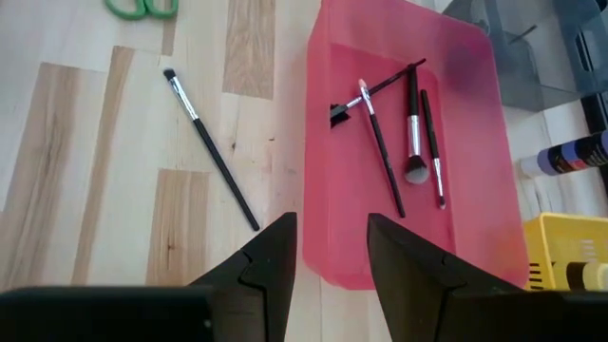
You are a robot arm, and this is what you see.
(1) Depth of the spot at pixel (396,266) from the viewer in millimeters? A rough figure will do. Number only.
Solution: 78
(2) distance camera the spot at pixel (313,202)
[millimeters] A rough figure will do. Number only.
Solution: 240
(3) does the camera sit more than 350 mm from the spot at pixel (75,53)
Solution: no
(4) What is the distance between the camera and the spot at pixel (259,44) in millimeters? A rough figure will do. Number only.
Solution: 297
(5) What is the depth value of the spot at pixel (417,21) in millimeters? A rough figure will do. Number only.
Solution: 303
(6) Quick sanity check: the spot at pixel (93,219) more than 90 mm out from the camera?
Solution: yes
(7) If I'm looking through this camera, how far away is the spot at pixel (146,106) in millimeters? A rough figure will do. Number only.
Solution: 245
